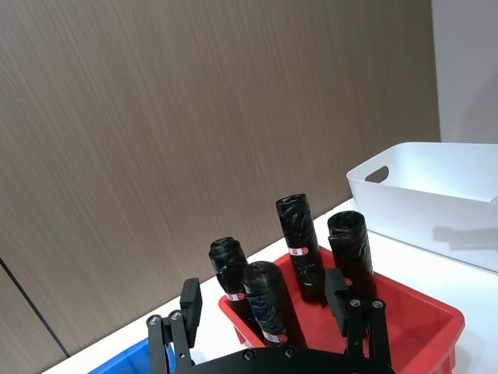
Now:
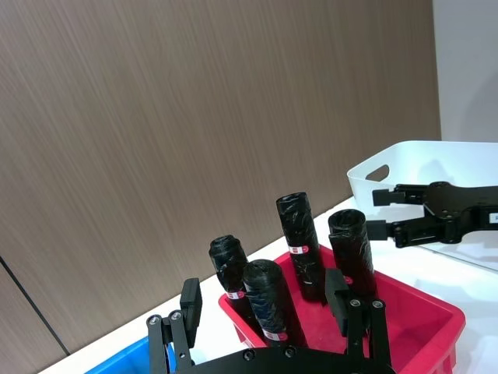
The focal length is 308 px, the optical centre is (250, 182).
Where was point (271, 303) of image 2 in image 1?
[270, 305]
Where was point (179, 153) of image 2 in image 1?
[179, 154]
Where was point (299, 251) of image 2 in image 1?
[299, 252]
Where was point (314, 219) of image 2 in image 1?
[314, 220]
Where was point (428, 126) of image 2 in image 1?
[427, 128]
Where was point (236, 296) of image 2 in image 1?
[236, 298]
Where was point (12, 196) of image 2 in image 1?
[13, 198]
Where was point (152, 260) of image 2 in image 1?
[152, 262]
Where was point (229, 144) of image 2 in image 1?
[229, 146]
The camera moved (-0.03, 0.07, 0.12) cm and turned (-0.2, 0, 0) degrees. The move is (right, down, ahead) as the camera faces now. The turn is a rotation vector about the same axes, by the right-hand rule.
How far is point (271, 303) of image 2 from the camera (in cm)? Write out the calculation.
Match in image 1: (270, 305)
Lens distortion: small
Corrected for the turn = (270, 305) rotated by (0.2, 0, 0) degrees = (270, 304)
Disparity in x = 270 - 271 = -1 px, too small to triangulate
Estimated depth ≈ 29.3 cm
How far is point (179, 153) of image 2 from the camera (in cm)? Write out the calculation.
Match in image 1: (179, 154)
Lens distortion: small
Corrected for the turn = (179, 154) rotated by (0.2, 0, 0) degrees = (179, 153)
Disparity in x = 179 - 179 = 0 px, too small to triangulate
Estimated depth ≈ 53.6 cm
